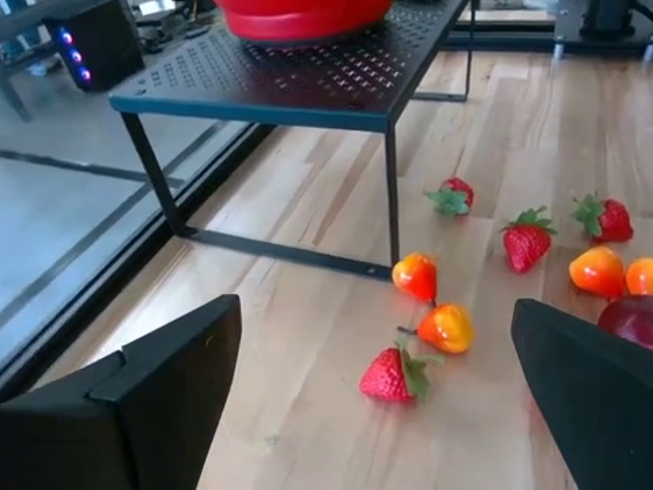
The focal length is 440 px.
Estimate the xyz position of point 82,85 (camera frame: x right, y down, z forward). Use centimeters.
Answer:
(-168.9, -110.7, 309.5)

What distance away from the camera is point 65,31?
284.9 centimetres

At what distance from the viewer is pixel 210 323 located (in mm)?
89

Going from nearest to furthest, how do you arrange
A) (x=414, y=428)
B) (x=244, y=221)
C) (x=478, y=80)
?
(x=414, y=428)
(x=244, y=221)
(x=478, y=80)

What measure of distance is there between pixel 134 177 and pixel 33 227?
0.48 metres

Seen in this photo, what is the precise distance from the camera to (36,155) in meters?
2.49

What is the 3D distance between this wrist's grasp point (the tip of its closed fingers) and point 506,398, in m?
0.19

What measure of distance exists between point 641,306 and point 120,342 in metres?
0.35

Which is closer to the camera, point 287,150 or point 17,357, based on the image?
point 17,357

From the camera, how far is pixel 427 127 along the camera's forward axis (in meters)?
0.50

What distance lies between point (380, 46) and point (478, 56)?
0.37m

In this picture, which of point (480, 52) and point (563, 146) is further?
point (480, 52)

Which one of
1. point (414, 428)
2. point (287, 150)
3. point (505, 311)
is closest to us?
point (414, 428)

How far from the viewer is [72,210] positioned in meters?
2.02

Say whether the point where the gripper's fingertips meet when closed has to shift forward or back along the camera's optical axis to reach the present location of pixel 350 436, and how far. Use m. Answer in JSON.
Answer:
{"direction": "forward", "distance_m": 0.144}

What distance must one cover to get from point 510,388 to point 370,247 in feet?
0.52

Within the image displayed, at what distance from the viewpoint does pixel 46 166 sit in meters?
2.38

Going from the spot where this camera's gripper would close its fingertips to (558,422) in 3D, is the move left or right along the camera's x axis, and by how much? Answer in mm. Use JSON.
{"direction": "right", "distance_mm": 33}

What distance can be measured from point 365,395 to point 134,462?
224 millimetres

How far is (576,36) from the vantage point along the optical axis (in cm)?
57.9

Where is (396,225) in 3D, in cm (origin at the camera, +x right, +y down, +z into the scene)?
(4.9, -1.4, 30.6)

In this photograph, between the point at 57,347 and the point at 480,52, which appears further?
the point at 480,52

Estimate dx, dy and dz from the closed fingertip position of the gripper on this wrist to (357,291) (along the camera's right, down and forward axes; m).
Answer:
(0.010, 0.016, 0.225)

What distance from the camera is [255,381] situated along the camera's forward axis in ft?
0.95

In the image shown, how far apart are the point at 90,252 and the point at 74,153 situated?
96.7 cm

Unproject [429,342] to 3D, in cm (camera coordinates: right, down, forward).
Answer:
(6.7, 6.4, 28.5)

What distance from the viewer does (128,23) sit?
10.291 feet
